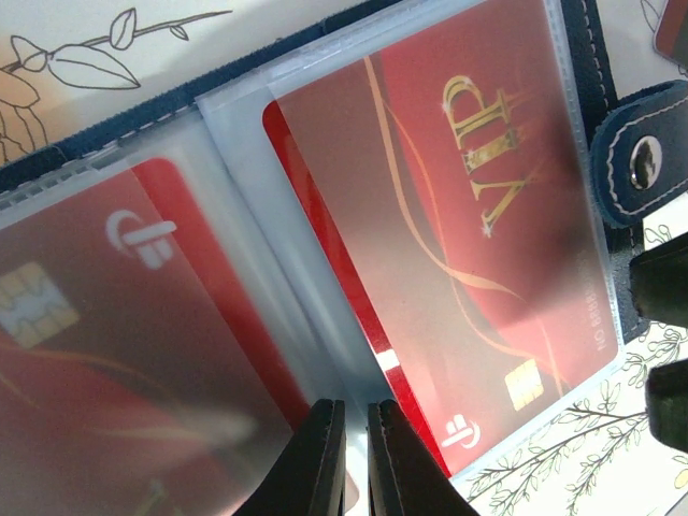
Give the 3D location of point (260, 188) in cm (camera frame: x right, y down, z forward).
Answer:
(-1.3, -1.1, 7.3)

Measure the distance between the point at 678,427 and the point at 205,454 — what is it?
0.265ft

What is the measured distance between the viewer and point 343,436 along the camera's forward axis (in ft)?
0.276

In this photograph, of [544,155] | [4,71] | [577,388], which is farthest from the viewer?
[577,388]

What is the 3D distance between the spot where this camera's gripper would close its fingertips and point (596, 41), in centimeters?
9.4

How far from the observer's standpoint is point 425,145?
0.256ft

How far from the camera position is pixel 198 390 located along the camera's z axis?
0.262 ft

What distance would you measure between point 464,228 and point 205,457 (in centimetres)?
6.2

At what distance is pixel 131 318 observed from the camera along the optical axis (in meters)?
0.073

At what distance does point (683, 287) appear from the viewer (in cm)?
9.6

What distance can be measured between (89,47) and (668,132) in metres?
0.100

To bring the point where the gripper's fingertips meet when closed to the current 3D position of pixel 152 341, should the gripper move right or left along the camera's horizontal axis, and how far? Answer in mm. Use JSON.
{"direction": "left", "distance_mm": 34}

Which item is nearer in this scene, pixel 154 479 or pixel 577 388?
pixel 154 479

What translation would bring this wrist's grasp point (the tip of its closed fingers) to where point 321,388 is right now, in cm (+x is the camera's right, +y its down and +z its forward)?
(-0.7, -0.9, -0.6)

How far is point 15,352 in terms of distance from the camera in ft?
0.222

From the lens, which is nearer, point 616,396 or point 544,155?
point 544,155

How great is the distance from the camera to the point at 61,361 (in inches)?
2.77

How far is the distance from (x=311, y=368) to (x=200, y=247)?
0.030 metres

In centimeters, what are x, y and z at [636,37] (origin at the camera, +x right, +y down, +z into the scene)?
(6.8, -5.1, 10.6)

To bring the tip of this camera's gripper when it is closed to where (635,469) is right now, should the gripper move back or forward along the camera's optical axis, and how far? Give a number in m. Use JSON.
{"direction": "forward", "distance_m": 0.054}

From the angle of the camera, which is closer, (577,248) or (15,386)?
(15,386)

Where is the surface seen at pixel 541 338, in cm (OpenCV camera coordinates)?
(4.2, 1.7, 9.9)

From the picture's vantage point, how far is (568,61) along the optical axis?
84mm

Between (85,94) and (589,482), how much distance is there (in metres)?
0.165

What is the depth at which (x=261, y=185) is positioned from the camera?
0.073 metres

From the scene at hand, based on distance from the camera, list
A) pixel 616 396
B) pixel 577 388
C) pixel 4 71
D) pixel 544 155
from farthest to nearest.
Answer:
1. pixel 616 396
2. pixel 577 388
3. pixel 544 155
4. pixel 4 71
